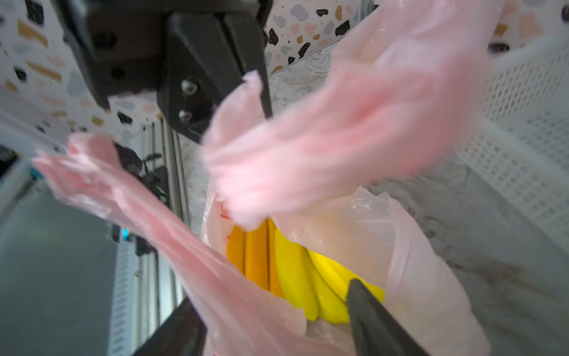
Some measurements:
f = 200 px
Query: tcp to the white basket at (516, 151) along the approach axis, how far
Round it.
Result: Roughly 14 centimetres
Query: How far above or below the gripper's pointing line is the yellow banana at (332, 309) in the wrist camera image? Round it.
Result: Down: 11 centimetres
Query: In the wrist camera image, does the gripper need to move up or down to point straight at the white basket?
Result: Up
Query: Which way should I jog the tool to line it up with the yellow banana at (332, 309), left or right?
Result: Right
